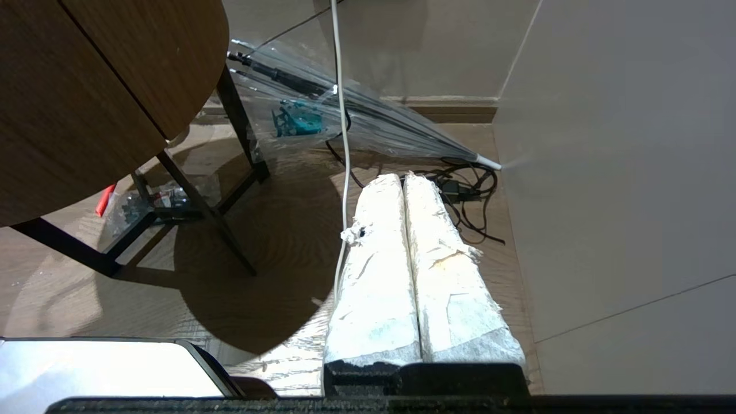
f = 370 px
Query: How far does the camera sit from point (399, 42)?
Result: around 27.7 inches
Query: Nearer to camera: point (380, 117), or point (604, 309)?
Result: point (604, 309)
Query: Would you say point (164, 23) sits under 7.2 inches away from the camera?
Result: no
Query: Not the pixel distance, the real one: how far is point (399, 42) from point (650, 347)?
Result: around 24.1 inches
Query: Which one's nearer, point (660, 171) or point (529, 214)?
Result: point (660, 171)
Query: How distant is point (660, 171) from point (380, 117)?
Result: around 20.3 inches
Query: What's the camera depth reading for point (650, 347)?
Result: around 15.4 inches
